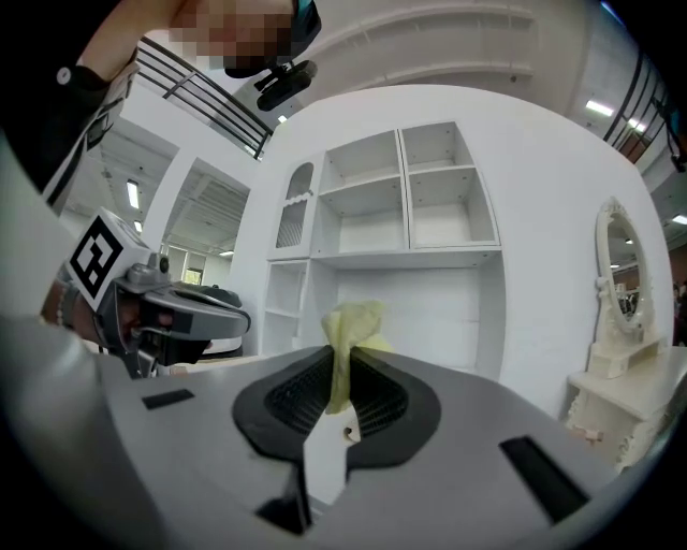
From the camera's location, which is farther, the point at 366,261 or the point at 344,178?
the point at 344,178

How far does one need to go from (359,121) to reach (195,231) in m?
4.436

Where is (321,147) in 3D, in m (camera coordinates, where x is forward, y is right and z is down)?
(1.301, -0.195, -1.132)

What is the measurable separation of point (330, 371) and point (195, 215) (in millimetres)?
4037

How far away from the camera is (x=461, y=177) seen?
1.662 ft

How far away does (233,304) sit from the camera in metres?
0.987

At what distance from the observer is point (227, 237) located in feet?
11.925

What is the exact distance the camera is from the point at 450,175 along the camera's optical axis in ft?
1.678

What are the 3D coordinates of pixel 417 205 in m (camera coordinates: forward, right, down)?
(0.746, 0.377, -0.319)

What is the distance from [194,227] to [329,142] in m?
3.867

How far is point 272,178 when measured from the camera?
1.598 m

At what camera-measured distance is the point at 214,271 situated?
4349 millimetres

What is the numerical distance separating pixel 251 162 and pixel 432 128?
7.229 ft

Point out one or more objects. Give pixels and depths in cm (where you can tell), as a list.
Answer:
- yellow cloth (350, 322): 11.1 cm
- white dressing table (627, 397)

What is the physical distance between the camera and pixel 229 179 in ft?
5.337

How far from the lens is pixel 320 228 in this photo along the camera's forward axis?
76.8 cm

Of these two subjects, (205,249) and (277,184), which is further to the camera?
(205,249)
